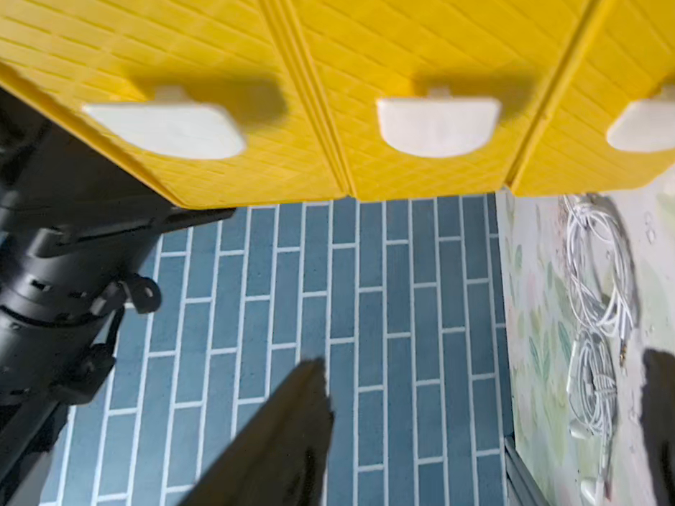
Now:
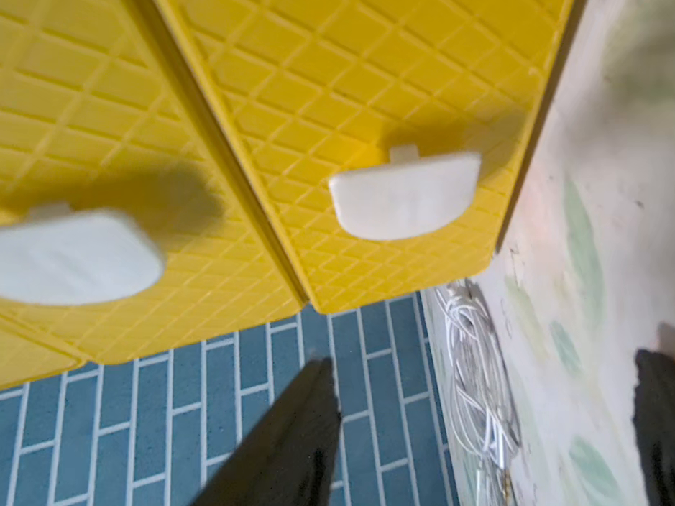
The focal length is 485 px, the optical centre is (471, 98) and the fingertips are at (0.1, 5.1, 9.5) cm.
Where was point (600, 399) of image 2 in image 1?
out of view
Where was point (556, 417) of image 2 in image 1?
out of view
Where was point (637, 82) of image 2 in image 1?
out of view
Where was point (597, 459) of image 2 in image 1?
out of view
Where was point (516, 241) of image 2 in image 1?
out of view
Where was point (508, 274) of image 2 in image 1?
[666, 194]
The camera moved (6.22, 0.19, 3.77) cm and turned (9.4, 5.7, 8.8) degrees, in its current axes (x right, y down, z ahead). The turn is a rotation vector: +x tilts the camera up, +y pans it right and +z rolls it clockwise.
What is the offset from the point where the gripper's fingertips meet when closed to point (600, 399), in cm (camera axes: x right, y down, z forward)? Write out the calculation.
Same point in image 1: out of view, so can't triangulate
Estimated depth ≈ 12.1 cm
Right of the camera ≈ 3.2 cm
Down from the camera ≈ 7.0 cm
Offset = (right, down, depth) - fingertips = (3.2, 7.0, 12.1) - (0.1, 5.1, 9.5) = (3.1, 1.9, 2.6) cm
Is that point where the fingertips would close? no
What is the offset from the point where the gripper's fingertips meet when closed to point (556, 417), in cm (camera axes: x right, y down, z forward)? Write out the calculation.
Same point in image 1: out of view, so can't triangulate
Estimated depth ≈ 15.7 cm
Right of the camera ≈ 2.7 cm
Down from the camera ≈ 9.6 cm
Offset = (right, down, depth) - fingertips = (2.7, 9.6, 15.7) - (0.1, 5.1, 9.5) = (2.6, 4.5, 6.2) cm
Is that point where the fingertips would close? no
